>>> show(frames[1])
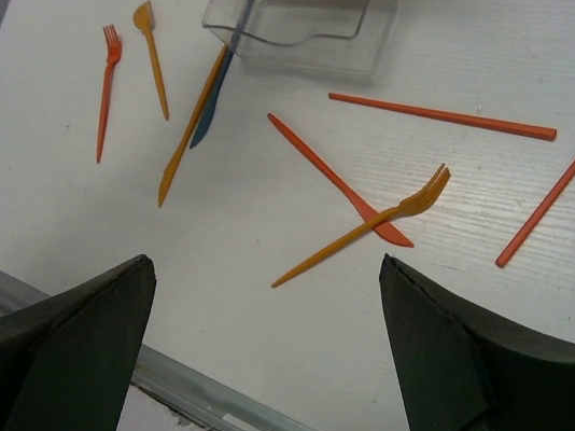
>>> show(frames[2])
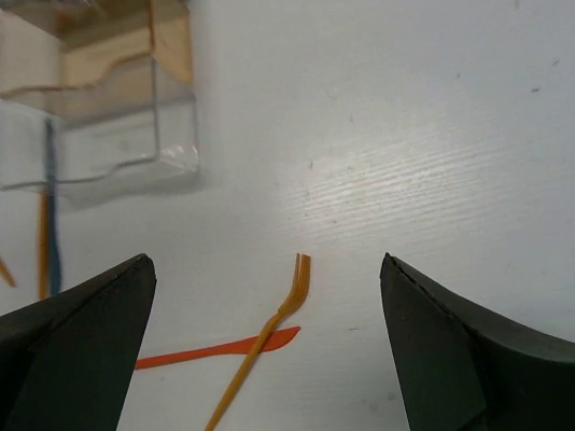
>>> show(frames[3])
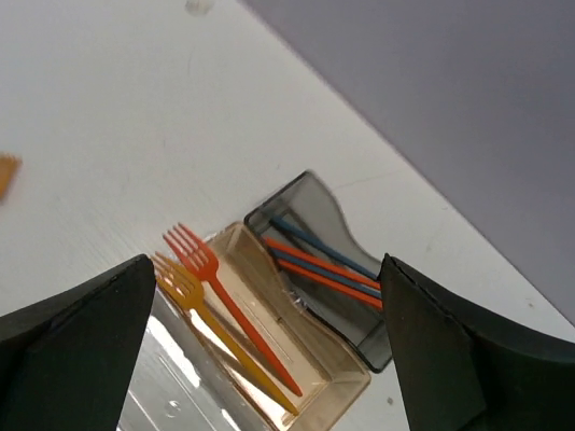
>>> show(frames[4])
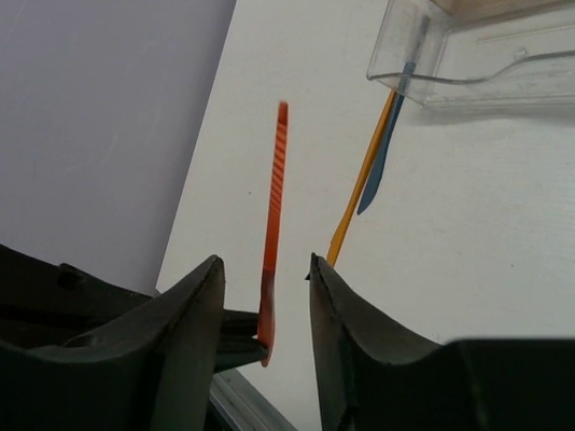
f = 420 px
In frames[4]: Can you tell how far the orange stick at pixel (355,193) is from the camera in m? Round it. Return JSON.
{"answer_m": 0.40}
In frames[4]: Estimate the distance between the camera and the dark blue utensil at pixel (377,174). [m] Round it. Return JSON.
{"answer_m": 0.38}
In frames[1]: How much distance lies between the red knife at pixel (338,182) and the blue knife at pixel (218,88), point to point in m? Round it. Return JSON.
{"answer_m": 0.18}
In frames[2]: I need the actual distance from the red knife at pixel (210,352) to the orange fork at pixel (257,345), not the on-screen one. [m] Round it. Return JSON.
{"answer_m": 0.04}
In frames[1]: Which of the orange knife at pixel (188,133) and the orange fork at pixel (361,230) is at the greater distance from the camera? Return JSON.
{"answer": "orange knife"}
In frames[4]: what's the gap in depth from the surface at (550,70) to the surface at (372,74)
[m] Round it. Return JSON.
{"answer_m": 0.08}
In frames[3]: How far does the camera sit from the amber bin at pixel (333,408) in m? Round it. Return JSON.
{"answer_m": 0.31}
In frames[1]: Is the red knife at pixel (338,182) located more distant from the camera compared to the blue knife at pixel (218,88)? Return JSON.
{"answer": false}
